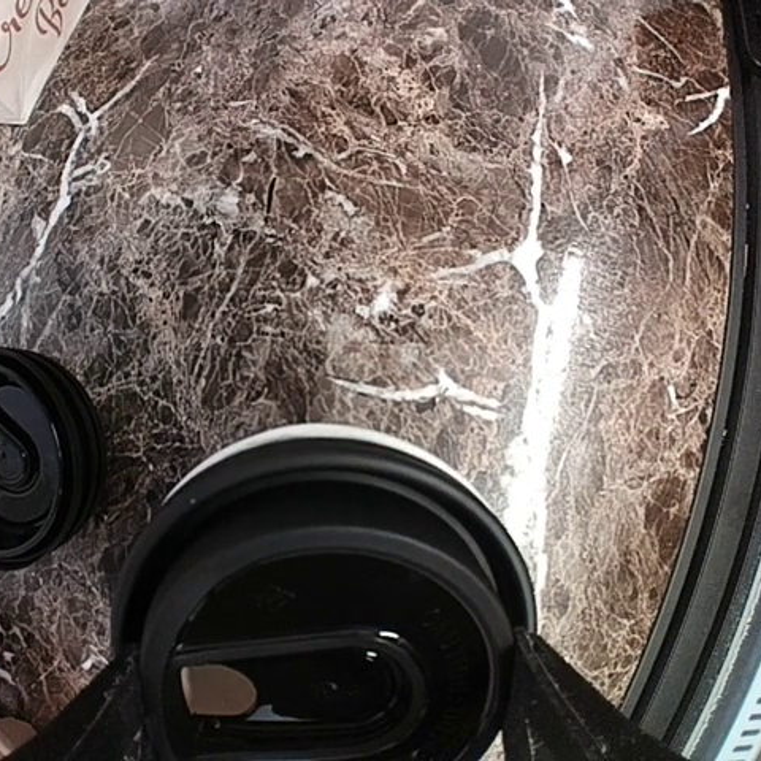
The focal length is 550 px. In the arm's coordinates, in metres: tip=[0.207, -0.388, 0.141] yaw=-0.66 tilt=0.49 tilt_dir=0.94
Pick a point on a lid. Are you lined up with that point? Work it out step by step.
Lid: at (319, 587)
Spot straight below the gripper: (336, 671)
Offset right in the picture: about -0.002 m
Offset up in the picture: about 0.020 m
Picture right, in the arm's axes = (cos(yaw), sin(yaw)) = (cos(-0.66), sin(-0.66)) = (0.790, -0.613)
Picture up, in the arm's axes = (-sin(yaw), cos(yaw)) = (0.613, 0.790)
Move = offset right * picture right + offset up * picture up = -0.002 * (0.790, -0.613) + 0.020 * (0.613, 0.790) = (0.011, 0.017) m
Goal = tip + move = (0.207, -0.388) + (0.011, 0.017) = (0.218, -0.371) m
Distance to move = sqrt(0.011^2 + 0.017^2) = 0.02025 m
Lined up (within 0.02 m)? 0.02025 >= 0.02, so no
